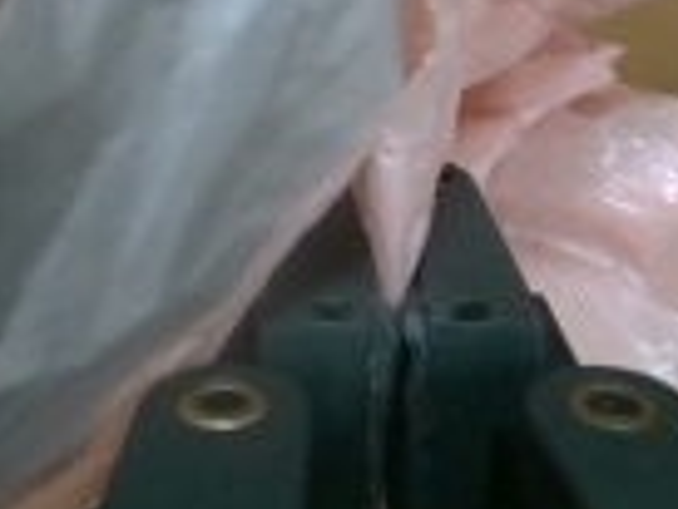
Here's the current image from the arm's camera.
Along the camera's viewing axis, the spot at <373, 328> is 84 mm out.
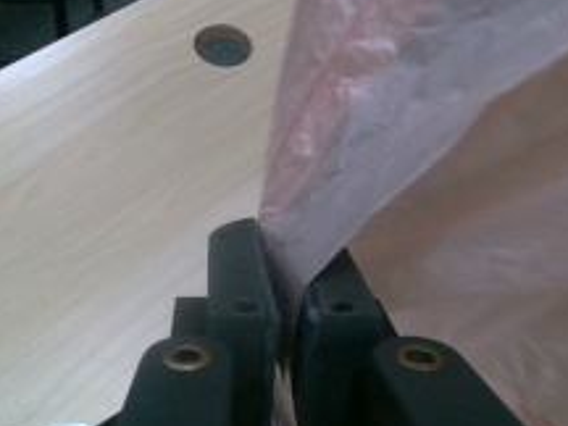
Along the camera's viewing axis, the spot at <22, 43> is 1284 mm out.
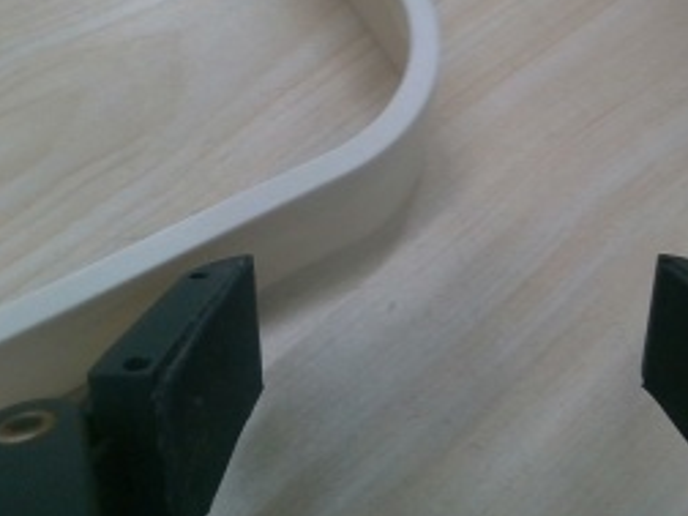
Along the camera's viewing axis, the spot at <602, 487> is 122 mm out.
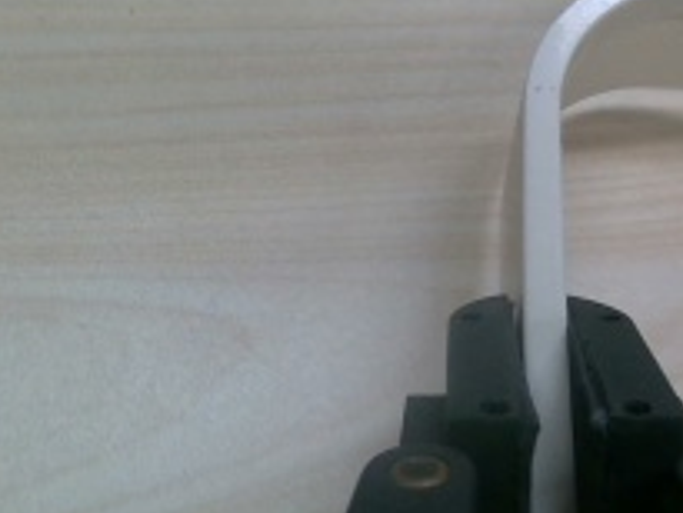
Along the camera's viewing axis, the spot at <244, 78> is 164 mm out.
